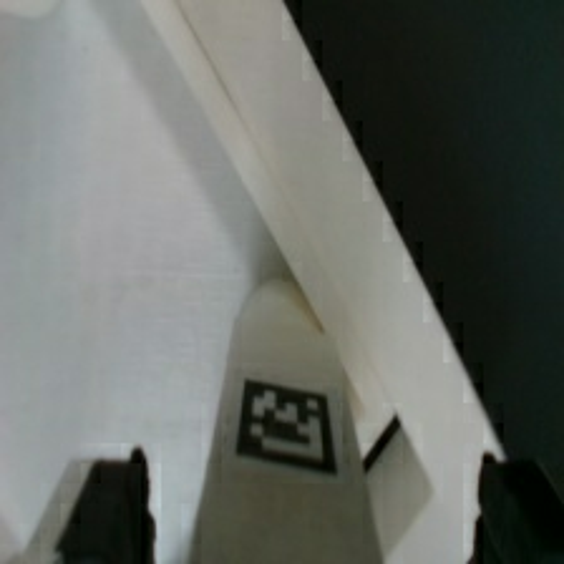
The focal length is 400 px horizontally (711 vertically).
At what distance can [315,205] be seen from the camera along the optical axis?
11.6cm

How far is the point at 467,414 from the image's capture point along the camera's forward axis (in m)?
0.127

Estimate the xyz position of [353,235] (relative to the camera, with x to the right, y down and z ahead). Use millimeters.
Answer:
(20, -7, 118)

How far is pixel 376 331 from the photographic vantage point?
12.2 centimetres

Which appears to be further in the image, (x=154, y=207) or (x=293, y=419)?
(x=154, y=207)

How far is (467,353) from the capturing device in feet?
0.507

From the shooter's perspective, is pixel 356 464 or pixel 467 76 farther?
pixel 467 76

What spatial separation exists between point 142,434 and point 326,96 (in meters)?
0.101

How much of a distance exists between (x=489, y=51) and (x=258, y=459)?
11.6 centimetres

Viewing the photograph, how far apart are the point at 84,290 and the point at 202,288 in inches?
1.69

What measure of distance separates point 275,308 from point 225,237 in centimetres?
2.8

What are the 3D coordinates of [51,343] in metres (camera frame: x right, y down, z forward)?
(-0.087, 0.014, 0.148)

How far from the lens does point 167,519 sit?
159mm

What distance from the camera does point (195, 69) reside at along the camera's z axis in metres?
0.110

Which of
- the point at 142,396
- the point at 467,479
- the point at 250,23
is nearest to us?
the point at 250,23

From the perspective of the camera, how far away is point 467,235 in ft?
0.485

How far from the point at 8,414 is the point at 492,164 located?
0.615 feet

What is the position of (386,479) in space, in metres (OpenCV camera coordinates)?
(0.038, 0.043, 0.150)

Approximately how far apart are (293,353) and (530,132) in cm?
10.0

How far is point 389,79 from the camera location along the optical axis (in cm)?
13.9

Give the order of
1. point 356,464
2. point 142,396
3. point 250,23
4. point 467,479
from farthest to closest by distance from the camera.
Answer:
point 142,396 → point 467,479 → point 250,23 → point 356,464

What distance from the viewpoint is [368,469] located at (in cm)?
15.8
